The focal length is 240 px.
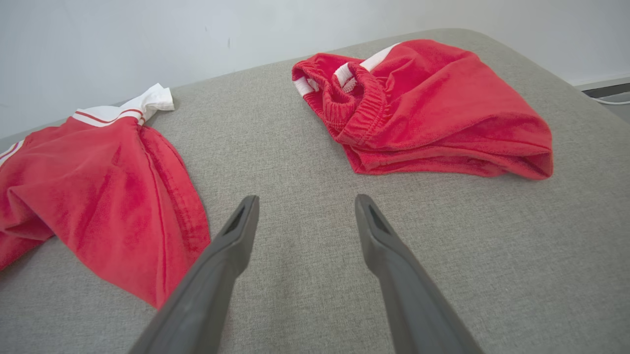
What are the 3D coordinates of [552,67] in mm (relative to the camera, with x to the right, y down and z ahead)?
(619, -281, 598)

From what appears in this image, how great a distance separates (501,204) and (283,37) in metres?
0.484

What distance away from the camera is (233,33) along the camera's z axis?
1.559 ft

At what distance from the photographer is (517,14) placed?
500 mm

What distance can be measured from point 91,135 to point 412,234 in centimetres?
31.1

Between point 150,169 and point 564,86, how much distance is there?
41.1 centimetres

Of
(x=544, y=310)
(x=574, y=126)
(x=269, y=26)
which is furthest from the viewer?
(x=269, y=26)

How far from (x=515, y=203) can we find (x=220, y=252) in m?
0.186

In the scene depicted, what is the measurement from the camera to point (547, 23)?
0.517 m

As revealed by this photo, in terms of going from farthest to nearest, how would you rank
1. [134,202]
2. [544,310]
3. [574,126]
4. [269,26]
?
[269,26] → [574,126] → [134,202] → [544,310]

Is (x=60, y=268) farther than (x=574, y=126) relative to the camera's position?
No

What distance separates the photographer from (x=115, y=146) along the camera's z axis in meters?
0.218

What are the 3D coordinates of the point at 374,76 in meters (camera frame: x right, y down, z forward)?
(0.050, -0.081, 0.200)

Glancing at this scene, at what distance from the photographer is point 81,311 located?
15.7 centimetres

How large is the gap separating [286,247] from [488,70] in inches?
8.61

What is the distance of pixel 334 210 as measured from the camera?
17.4cm

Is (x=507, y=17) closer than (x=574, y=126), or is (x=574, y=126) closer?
(x=574, y=126)

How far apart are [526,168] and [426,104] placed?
8.0cm

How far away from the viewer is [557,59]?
0.584 m

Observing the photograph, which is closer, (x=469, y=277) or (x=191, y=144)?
(x=469, y=277)

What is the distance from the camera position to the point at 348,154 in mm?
200

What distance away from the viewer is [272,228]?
17.2cm

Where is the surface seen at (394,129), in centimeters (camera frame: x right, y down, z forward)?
(5.5, -3.2, 16.5)
